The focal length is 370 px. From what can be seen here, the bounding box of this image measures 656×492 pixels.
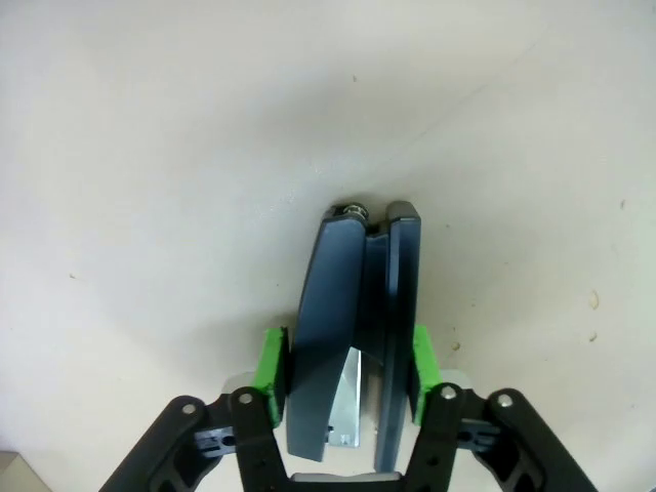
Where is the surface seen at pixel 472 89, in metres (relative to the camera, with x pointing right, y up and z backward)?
(0.058, 0.065, -0.131)

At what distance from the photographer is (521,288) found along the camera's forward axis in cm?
15.2

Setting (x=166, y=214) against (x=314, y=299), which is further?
(x=166, y=214)

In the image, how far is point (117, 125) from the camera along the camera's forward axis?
0.141m

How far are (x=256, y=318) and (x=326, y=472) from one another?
4.14 inches

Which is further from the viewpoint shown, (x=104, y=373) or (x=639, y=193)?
(x=104, y=373)

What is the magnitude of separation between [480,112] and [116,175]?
6.31 inches

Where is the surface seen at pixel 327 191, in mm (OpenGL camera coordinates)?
(0, 25, -146)

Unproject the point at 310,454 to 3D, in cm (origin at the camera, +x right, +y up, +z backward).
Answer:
(-0.8, -8.9, -14.7)

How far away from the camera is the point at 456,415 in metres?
0.090

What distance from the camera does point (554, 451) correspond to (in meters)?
0.070

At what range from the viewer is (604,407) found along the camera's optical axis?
0.561ft

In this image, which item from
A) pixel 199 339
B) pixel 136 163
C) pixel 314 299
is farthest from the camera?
pixel 199 339

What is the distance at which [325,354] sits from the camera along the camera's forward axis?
128 millimetres

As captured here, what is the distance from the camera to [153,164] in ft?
0.478

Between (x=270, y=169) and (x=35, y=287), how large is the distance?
0.522 ft

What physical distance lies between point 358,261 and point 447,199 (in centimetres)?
5.0

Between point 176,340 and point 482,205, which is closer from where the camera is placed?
point 482,205

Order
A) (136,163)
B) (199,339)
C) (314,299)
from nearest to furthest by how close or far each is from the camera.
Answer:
(314,299) → (136,163) → (199,339)

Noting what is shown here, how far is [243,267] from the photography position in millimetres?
156

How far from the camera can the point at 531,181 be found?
139 millimetres

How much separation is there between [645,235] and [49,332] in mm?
339

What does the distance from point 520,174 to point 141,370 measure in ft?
0.687
